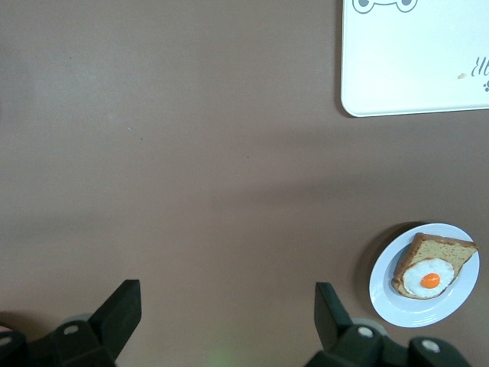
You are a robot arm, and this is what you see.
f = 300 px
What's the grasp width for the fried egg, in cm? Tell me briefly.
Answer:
About 9.5 centimetres across.
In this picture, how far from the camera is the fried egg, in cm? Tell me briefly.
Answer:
53.9 centimetres.
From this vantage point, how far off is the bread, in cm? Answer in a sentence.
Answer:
I'd estimate 51.7 centimetres.
